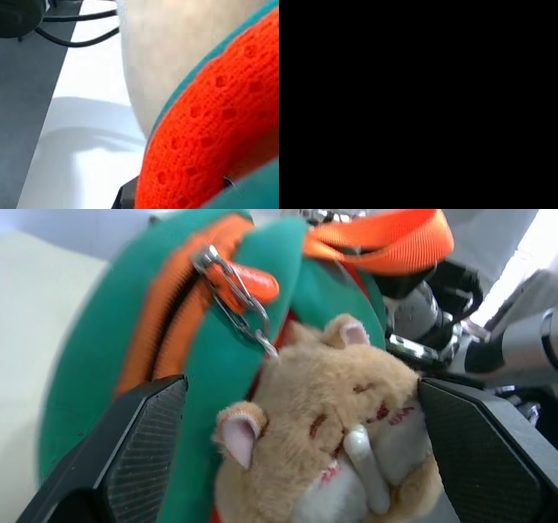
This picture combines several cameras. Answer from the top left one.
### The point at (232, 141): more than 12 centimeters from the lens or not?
No.

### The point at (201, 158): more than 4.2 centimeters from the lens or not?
Yes.

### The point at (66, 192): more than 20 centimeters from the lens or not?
Yes.

